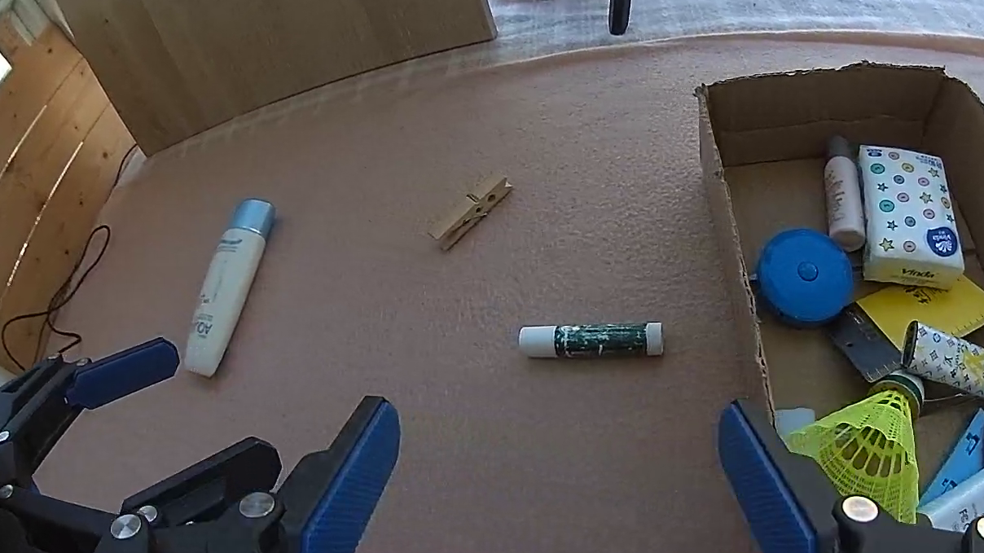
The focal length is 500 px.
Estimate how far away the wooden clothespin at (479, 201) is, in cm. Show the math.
Physical span ~ 5.8 cm
Opposite edges: (437, 241), (505, 177)
Span in pixels = sqrt((505 - 437)**2 + (241 - 177)**2) = 93 px
Depth = focal length * physical span / span in pixels = 500 * 5.8 / 93 = 31.2 cm
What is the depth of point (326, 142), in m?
0.40
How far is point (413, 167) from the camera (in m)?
0.35
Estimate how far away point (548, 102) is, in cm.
35.4
